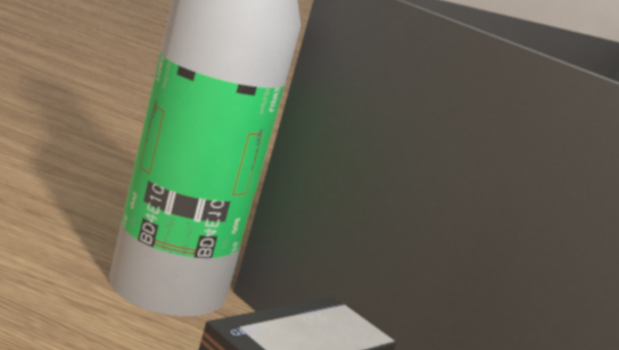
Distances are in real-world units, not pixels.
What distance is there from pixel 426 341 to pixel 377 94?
0.455 ft

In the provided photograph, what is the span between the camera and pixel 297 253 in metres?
0.514

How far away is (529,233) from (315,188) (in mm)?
151

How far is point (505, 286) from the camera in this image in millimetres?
402

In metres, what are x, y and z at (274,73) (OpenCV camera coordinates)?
(-0.020, -0.059, 0.481)

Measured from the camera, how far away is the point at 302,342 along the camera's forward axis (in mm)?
335

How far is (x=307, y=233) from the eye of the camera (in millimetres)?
507

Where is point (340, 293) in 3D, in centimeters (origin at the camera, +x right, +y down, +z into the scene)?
(1.8, 7.0, 48.7)

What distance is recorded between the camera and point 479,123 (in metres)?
0.413

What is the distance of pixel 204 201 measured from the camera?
49.1 cm

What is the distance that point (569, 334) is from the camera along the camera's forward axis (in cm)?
37.6

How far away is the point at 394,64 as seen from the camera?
0.454 m

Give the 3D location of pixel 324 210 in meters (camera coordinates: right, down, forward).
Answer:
(0.009, 0.021, 0.496)

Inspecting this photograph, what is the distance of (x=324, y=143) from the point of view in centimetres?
49.6
